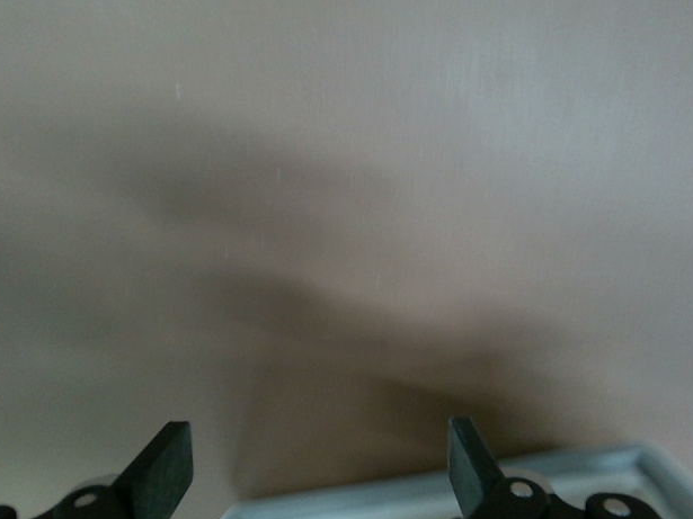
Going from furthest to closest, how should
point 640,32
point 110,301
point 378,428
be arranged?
point 378,428, point 110,301, point 640,32

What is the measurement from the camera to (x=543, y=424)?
269mm

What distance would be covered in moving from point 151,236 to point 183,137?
58 mm

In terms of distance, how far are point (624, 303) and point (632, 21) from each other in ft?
0.472

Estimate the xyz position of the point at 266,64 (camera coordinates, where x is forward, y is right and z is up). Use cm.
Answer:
(21.2, -3.9, 9.5)

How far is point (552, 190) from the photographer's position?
226 millimetres

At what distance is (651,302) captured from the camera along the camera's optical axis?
243 mm

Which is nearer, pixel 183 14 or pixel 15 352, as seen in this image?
pixel 183 14

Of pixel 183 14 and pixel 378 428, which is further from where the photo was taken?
pixel 378 428

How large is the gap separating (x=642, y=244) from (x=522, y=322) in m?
0.076

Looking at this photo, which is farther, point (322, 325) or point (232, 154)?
point (322, 325)

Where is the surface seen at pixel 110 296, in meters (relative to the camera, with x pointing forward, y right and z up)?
(0.252, -0.136, -0.022)

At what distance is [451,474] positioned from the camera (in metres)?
0.143

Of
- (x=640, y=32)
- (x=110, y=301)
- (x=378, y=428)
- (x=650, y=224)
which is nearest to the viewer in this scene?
(x=640, y=32)

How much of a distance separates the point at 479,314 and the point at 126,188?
0.675 feet

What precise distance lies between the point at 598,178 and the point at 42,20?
0.936ft

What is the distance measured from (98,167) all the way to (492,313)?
0.229 m

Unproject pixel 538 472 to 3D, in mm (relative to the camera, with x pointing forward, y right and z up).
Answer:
(268, 119, -133)

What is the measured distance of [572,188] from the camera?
226 millimetres

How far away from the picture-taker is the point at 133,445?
0.928ft

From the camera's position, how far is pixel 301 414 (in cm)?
27.2

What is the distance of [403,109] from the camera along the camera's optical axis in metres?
0.217

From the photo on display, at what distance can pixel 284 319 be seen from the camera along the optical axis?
253 mm
